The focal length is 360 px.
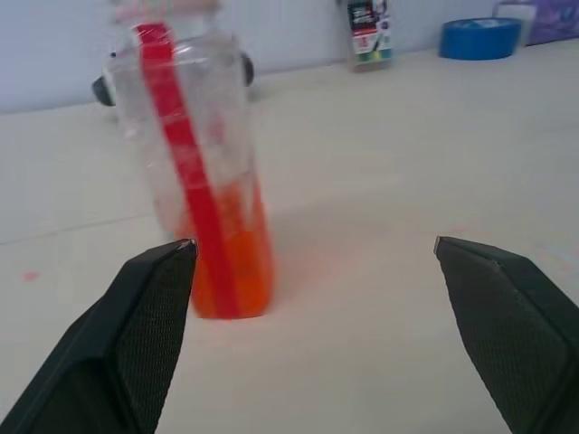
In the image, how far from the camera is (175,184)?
14.6cm

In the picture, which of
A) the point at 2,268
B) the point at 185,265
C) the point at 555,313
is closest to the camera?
the point at 555,313

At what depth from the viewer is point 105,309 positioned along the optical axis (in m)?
0.064

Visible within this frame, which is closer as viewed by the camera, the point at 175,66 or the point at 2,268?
the point at 175,66

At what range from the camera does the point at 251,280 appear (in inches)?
7.04

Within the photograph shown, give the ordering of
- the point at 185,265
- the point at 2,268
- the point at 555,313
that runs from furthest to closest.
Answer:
1. the point at 2,268
2. the point at 185,265
3. the point at 555,313

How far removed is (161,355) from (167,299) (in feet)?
0.039

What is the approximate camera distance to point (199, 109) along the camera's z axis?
13.2cm

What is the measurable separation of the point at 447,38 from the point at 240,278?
0.588 m

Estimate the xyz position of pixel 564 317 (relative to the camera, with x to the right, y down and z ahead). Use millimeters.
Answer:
(47, 17, 61)

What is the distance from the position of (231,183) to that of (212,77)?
0.043 meters

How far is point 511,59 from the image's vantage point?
553 mm

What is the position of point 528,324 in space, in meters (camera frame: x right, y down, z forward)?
(0.044, 0.020, 0.065)

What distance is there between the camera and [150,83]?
12.4 cm

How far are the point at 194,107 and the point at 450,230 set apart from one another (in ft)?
0.581

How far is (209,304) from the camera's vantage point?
18.5 cm

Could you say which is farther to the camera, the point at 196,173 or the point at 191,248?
the point at 196,173

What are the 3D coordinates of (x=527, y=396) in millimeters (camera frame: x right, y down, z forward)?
(44, 33, 66)

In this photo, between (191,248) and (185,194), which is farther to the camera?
(185,194)

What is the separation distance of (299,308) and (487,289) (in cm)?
12.5

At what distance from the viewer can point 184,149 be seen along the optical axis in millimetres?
138

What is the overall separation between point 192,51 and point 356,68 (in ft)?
1.702

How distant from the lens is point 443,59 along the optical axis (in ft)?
1.932
